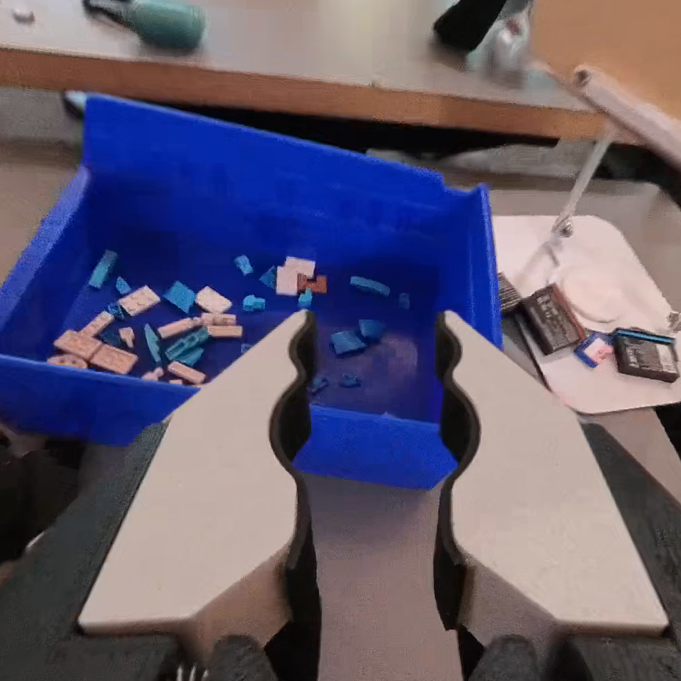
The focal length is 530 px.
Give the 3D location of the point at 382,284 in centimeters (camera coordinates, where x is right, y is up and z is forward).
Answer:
(3.9, 4.7, 45.1)

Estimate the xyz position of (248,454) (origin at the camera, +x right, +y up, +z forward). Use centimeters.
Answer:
(-1.5, -1.9, 8.8)

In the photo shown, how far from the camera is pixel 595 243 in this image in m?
0.519

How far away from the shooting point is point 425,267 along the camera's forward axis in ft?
1.429

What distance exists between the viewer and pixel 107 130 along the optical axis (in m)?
0.384

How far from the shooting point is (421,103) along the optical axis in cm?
50.7

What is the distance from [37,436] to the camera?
0.326 m

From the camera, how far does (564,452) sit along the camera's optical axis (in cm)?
8.4

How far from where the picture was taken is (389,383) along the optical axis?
1.282 ft

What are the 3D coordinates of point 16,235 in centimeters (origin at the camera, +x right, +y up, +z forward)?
(-24.3, 7.8, 42.5)

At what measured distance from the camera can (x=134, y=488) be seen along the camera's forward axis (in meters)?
0.083

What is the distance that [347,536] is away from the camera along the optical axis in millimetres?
319
